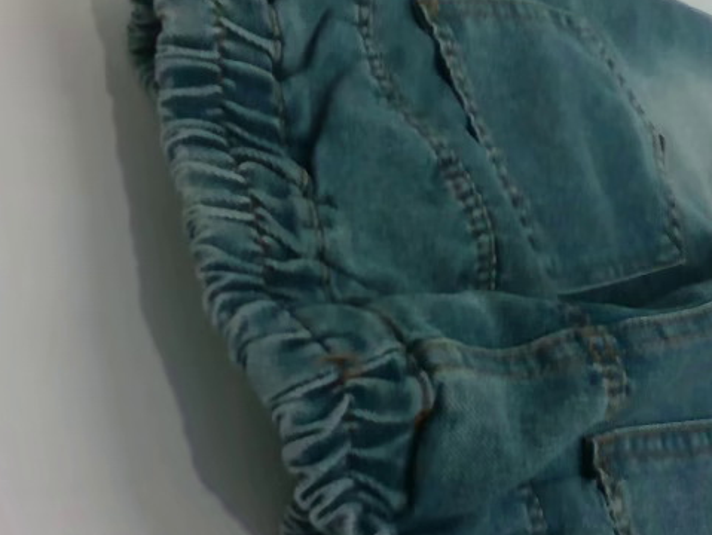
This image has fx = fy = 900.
Q: Which is farther out, the waist located at x=269, y=280 or the pocket located at x=553, y=146?
A: The pocket.
Q: Which is more close to camera, the surface at x=525, y=30 or the surface at x=474, y=503?
A: The surface at x=474, y=503.
Q: distance from camera to the surface at x=540, y=167, in centimeters? No need to be exact. Don't use digits.
A: Thirty-two centimetres.
Q: For the log: distance between the waist located at x=269, y=280 and the pocket located at x=553, y=146, in centimeters? No need to be exact. Don't use digits.
A: Sixteen centimetres.
Q: Which is the more faraway one, the surface at x=116, y=351 or the surface at x=628, y=11?
A: The surface at x=628, y=11.
